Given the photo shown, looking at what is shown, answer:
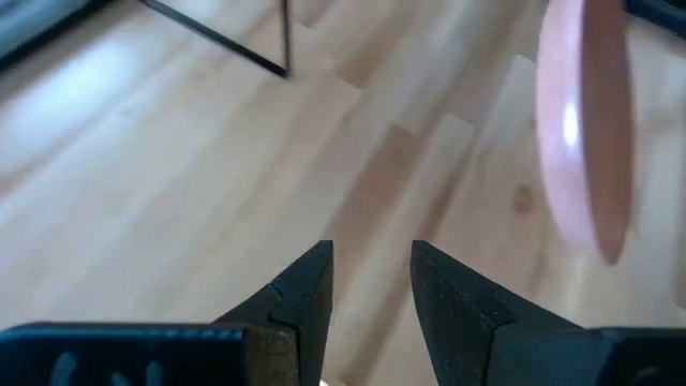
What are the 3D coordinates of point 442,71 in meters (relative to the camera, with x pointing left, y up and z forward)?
(-0.113, 0.145, 0.402)

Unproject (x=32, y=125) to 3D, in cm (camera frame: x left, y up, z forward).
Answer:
(26.9, 6.0, 29.6)

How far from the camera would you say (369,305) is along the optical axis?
0.903ft

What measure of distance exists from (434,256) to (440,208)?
23.9 cm

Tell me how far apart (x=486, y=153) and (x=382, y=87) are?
131 millimetres

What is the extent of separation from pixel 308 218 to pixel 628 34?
0.543 metres

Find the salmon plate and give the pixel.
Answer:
[584, 129]

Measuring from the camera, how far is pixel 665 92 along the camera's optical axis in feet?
1.479

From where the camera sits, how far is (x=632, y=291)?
0.317 meters

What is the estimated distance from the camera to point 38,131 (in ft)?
0.967

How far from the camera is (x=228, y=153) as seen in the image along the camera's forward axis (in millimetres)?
314

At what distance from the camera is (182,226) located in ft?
0.917

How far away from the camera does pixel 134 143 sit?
0.304 metres

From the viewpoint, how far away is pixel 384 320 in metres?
0.272

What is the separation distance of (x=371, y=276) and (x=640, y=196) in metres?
0.313

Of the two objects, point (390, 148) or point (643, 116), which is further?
point (643, 116)

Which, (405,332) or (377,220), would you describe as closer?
(405,332)

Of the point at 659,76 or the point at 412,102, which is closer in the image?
the point at 412,102
